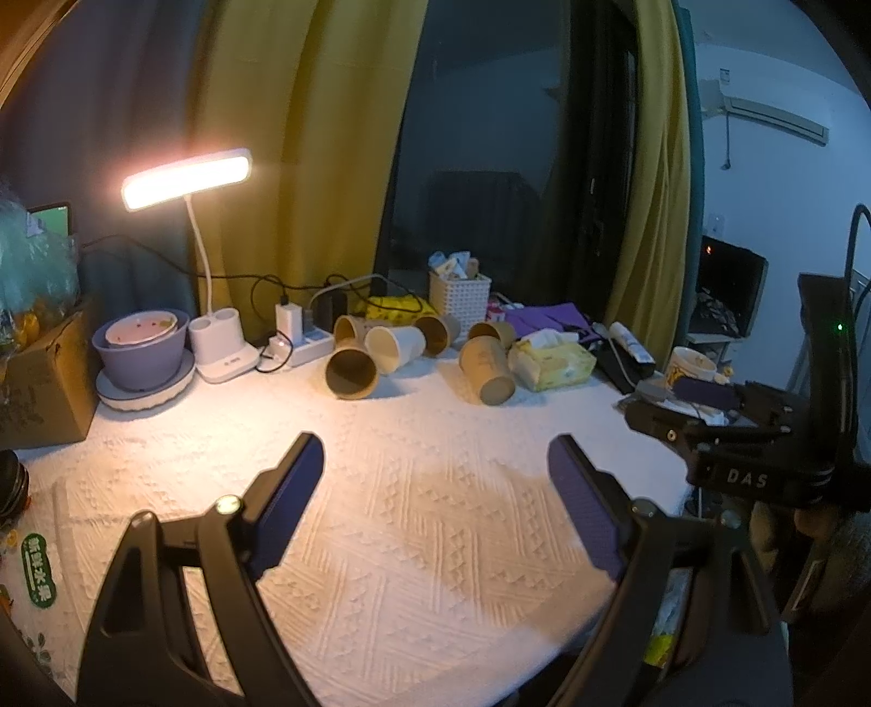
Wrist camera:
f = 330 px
In this frame rotated by 180 degrees, is the desk lamp located at [222, 352] to the left or right of the brown paper cup located at [482, 357]?
A) left
B) right
=> B
If a divider were set up midway between the desk lamp located at [222, 352] and the white cup located at [391, 347], which compartment would the white cup located at [391, 347] end up in, from the camera's view: left or right?
A) right
B) left
=> A
